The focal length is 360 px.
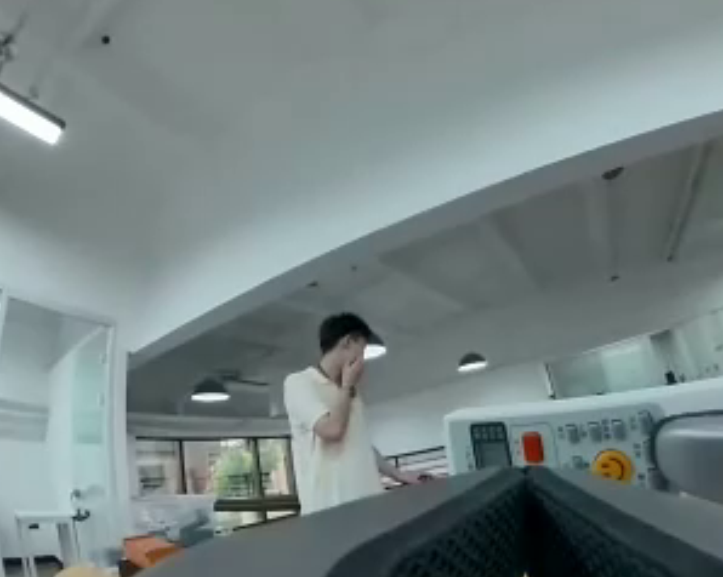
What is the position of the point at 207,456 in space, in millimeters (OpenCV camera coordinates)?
(-2827, 2817, 6461)

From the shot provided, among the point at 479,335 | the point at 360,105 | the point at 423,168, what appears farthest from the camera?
the point at 479,335

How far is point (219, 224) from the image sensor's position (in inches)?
118.67

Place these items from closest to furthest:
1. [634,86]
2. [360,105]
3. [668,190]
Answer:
1. [634,86]
2. [360,105]
3. [668,190]

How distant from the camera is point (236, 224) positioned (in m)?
2.856

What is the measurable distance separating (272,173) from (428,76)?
1.281 metres

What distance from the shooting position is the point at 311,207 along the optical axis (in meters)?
2.360

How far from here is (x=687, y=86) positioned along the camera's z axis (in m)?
1.098

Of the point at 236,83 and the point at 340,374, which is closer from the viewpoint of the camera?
the point at 340,374

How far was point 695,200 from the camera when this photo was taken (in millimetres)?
3624

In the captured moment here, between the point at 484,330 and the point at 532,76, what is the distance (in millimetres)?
5656

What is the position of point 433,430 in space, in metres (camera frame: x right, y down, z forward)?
(1.226, 2.729, 6.762)

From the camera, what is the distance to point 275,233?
2.500 meters

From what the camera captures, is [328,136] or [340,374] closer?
[340,374]

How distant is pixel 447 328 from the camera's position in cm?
712.2

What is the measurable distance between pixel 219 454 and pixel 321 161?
19.706 feet

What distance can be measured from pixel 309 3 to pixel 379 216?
175.5 cm

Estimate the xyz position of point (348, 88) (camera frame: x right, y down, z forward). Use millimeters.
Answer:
(-173, -1409, 2562)

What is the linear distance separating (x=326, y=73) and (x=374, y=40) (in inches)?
17.87

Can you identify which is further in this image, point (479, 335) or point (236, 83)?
point (479, 335)

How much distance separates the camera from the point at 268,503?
2.001 meters

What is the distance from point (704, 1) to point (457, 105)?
61.34 inches

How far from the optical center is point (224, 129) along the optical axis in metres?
3.387
